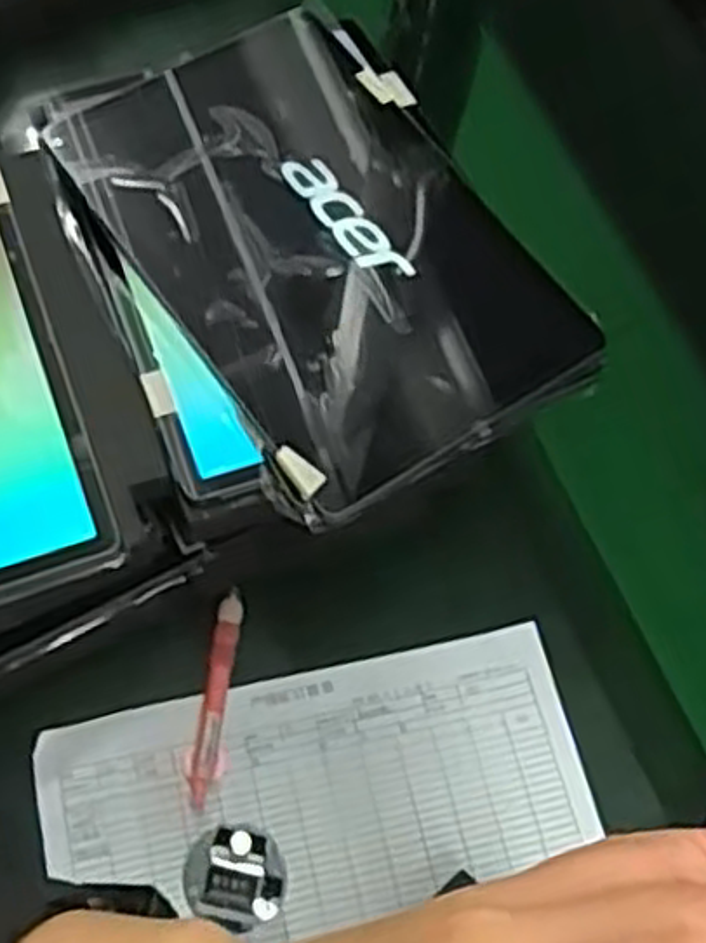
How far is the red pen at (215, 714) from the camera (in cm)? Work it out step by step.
Opposite edges: (233, 589), (196, 810)
True size across the view ~ 12.5 cm
Apparent size = sqrt((233 - 196)**2 + (810 - 589)**2) = 224 px
Focal length ~ 1100 px
Distance = focal length * true size / apparent size = 1100 * 12.5 / 224 = 61.4 cm
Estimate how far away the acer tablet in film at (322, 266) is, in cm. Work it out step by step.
Opposite edges: (192, 59), (462, 451)
True size across the view ~ 23.3 cm
Apparent size = sqrt((462 - 192)**2 + (451 - 59)**2) = 476 px
Distance = focal length * true size / apparent size = 1100 * 23.3 / 476 = 53.8 cm
